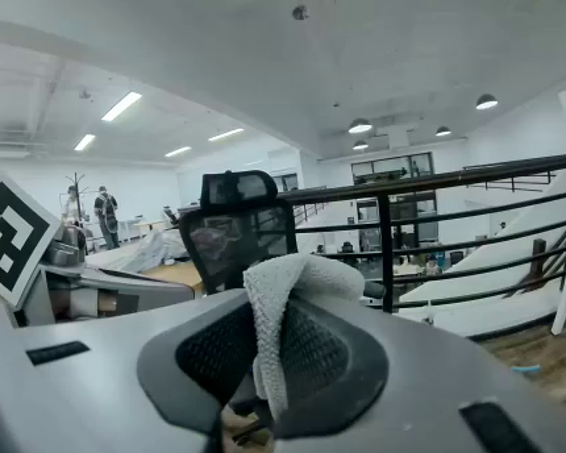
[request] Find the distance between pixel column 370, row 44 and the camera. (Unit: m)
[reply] about 2.32m
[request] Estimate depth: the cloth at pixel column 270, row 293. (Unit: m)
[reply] about 0.09m
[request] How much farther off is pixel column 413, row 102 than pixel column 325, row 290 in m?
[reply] about 3.81m
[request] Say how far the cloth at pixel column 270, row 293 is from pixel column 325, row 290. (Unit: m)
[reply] about 0.04m
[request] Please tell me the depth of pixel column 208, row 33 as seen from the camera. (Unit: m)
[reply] about 1.45m
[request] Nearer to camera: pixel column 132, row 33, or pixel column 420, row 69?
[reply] pixel column 132, row 33
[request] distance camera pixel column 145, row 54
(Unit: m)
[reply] about 1.04m
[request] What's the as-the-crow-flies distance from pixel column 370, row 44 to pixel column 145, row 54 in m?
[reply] about 3.32m
